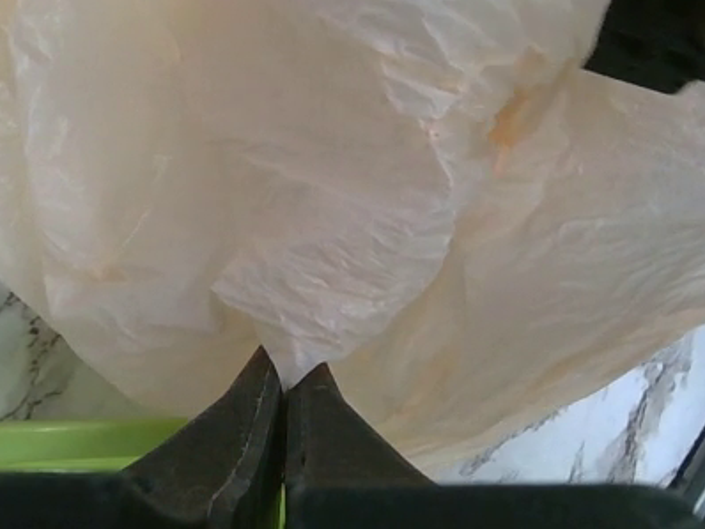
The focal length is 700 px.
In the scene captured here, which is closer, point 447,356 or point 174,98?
point 174,98

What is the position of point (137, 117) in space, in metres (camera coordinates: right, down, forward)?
(-0.055, -0.038, 0.176)

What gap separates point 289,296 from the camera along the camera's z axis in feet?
0.481

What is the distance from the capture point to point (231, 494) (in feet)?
0.226

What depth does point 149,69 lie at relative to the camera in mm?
174

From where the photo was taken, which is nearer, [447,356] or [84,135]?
[84,135]

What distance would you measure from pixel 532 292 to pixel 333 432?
0.458ft

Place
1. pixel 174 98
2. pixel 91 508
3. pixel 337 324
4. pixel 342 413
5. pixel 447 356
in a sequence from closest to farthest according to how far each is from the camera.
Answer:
pixel 91 508
pixel 342 413
pixel 337 324
pixel 174 98
pixel 447 356

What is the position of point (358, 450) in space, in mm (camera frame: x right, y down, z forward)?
(1, 23, 87)

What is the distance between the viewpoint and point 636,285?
0.227m

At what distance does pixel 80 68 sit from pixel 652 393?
325mm

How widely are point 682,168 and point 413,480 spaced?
0.597 ft

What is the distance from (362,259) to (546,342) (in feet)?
0.309

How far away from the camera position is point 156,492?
0.230ft

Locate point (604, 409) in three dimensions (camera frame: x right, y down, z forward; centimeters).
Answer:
(12.7, 7.4, 35.5)

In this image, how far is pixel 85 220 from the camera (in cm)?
17.6

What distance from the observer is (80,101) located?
17.7 centimetres

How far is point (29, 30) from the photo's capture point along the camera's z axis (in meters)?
0.175

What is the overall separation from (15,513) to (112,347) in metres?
0.146

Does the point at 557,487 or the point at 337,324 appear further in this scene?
the point at 337,324

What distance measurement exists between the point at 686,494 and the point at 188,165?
348 mm

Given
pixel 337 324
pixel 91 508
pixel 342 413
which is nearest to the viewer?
pixel 91 508

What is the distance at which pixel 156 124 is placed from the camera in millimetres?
175
